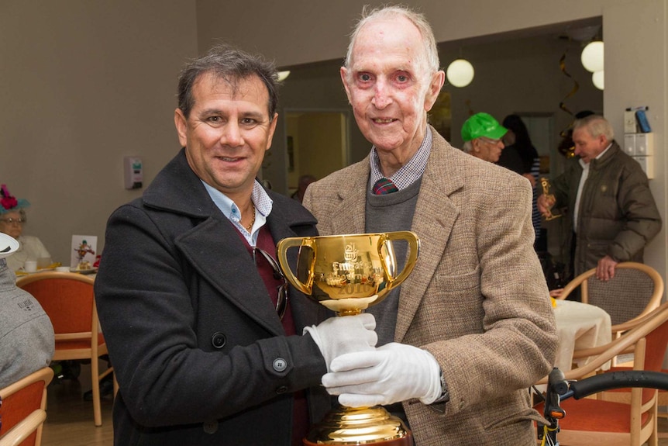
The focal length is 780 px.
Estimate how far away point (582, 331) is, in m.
3.352
